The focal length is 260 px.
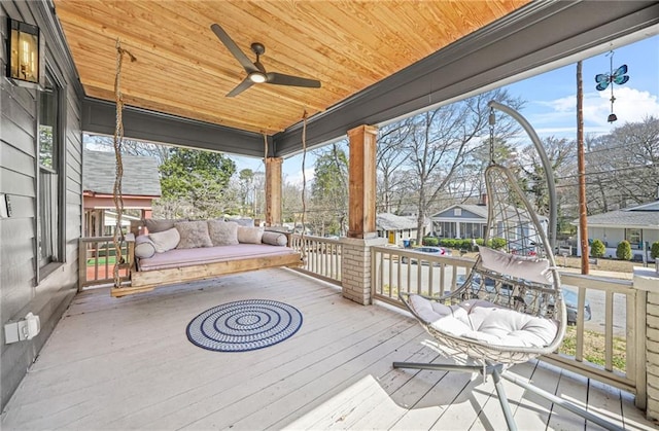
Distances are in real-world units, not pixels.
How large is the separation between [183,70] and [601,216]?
15.0ft

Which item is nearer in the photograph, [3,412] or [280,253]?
[3,412]

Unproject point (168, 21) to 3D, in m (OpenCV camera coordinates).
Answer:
(-1.38, -1.67, 2.22)

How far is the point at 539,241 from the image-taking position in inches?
83.3

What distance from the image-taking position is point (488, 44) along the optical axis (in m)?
2.26

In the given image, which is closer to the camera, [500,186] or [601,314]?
[500,186]

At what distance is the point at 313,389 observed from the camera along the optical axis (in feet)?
5.84

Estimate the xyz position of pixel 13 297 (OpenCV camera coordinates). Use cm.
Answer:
(-198, 52, 163)

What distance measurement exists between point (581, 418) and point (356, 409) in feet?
4.34

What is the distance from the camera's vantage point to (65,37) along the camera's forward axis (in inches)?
96.3

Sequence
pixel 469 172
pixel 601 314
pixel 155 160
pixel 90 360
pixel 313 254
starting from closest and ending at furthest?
pixel 90 360
pixel 601 314
pixel 313 254
pixel 469 172
pixel 155 160

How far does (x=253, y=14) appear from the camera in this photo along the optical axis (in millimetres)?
2113

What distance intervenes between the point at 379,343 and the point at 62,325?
125 inches

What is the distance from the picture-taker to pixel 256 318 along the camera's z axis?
288 cm

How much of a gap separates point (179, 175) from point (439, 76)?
7476 mm

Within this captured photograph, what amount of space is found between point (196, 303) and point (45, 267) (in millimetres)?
1469

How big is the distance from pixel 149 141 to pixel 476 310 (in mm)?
5175

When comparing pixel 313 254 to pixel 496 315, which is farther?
pixel 313 254

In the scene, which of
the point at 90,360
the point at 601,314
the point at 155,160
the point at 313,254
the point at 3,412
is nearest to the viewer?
the point at 3,412

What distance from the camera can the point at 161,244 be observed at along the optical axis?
11.0 ft

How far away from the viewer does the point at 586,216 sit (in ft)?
8.30

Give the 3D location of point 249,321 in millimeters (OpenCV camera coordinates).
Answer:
(-866, 1151, 2811)

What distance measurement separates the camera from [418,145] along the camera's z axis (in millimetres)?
7551
